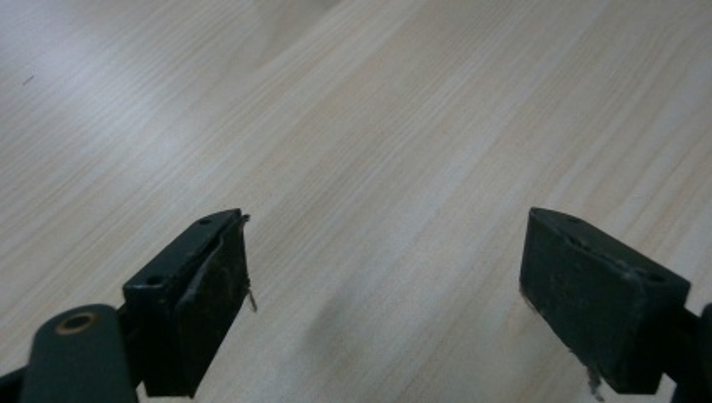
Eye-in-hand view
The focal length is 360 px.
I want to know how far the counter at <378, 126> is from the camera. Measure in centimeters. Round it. roughly 17 centimetres
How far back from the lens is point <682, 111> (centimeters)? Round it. roughly 13 centimetres
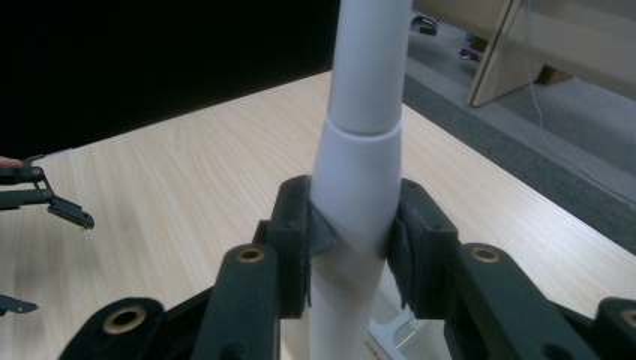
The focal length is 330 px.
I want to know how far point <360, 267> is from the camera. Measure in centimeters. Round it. roughly 10 centimetres
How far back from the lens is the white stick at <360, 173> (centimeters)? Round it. roughly 8 centimetres
